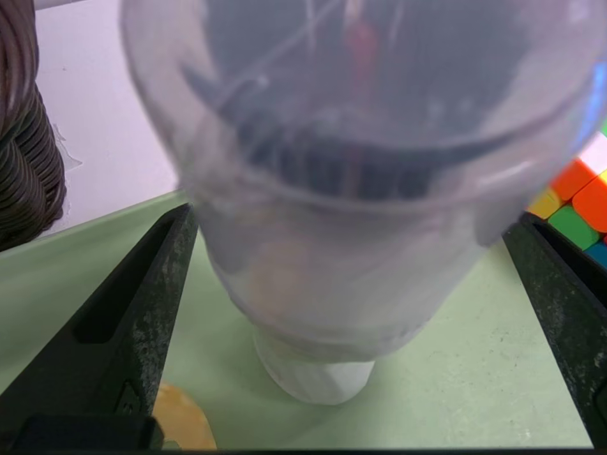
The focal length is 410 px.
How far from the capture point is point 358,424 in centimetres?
15.4

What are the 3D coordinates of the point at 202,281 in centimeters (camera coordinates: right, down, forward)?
(-4.3, 2.3, 17.7)

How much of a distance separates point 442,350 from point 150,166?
0.525 feet

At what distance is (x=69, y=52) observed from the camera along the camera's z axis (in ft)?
0.793

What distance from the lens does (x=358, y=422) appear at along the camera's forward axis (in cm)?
15.4

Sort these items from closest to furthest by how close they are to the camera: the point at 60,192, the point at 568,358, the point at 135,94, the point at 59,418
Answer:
the point at 59,418
the point at 568,358
the point at 60,192
the point at 135,94

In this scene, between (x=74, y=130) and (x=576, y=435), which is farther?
(x=74, y=130)

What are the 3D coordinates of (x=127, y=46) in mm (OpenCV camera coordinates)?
(-104, -107, 246)

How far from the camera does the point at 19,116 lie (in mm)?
101

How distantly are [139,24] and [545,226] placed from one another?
0.831 feet

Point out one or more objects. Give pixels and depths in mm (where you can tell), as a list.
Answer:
- slim white translucent bottle (355,189)
- green tray (482,381): 162 mm

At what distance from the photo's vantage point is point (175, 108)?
0.731 ft

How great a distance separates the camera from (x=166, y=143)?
0.706 feet

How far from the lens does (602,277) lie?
3.40 inches

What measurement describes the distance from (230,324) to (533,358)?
127mm

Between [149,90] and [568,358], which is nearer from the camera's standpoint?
[568,358]

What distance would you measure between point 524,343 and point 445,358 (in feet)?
0.118

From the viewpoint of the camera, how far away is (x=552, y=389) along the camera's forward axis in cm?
16.2
